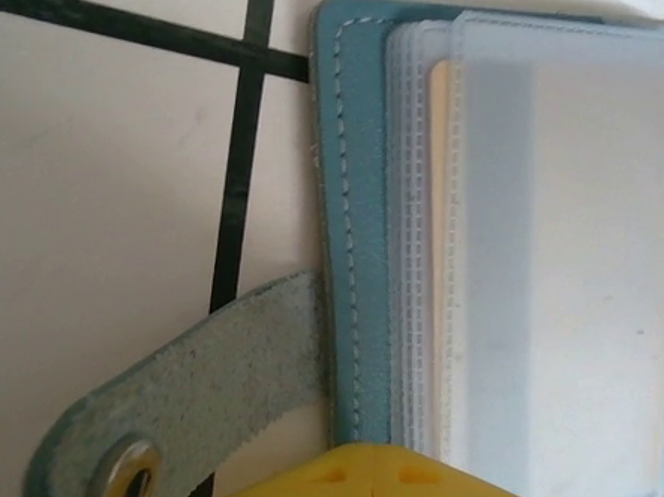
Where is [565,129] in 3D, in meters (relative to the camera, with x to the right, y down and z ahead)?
(0.040, -0.020, 0.099)

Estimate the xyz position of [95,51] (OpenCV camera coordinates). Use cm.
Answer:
(-3.1, -2.6, 8.0)

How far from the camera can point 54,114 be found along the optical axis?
0.259 feet

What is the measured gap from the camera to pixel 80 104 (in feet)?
0.26

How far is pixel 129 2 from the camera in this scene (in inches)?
3.18

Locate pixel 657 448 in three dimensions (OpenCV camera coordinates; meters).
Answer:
(0.068, 0.042, 0.119)

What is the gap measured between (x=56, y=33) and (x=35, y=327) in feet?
0.13

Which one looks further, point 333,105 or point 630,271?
point 630,271

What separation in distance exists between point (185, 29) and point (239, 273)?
1.40 inches

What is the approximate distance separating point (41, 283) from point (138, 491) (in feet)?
0.10

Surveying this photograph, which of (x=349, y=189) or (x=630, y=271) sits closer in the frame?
(x=349, y=189)

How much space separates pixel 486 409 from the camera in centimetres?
10.0

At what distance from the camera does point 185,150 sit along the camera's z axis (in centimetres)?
8.6

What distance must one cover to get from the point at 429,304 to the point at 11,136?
0.206 feet

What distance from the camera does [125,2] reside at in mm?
81

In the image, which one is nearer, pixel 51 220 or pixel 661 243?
pixel 51 220

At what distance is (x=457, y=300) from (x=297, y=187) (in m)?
0.03

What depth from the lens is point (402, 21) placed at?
91 mm

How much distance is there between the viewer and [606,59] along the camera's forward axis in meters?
0.10

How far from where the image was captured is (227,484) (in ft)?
0.31

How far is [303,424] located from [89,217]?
0.05 metres
